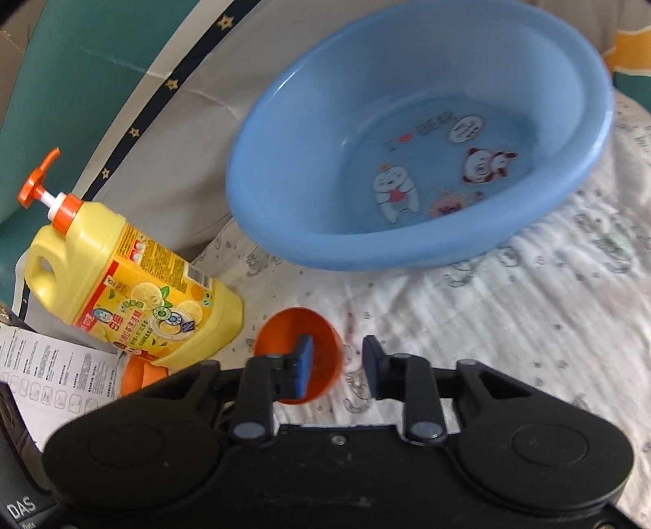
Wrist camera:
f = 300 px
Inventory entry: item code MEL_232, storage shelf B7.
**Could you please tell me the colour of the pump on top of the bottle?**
Orange and white

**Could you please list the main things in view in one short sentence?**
A plastic basin, a pump bottle, a small round cup-like object, a printed paper and a black gripper are on or around a patterned cloth.

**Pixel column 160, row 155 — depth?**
~30.8 cm

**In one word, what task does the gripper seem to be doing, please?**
Grasping

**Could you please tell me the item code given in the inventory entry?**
The item code in the entry is MEL_232.

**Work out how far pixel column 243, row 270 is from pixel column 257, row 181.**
~12.9 cm

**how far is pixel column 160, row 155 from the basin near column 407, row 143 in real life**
~28.8 cm

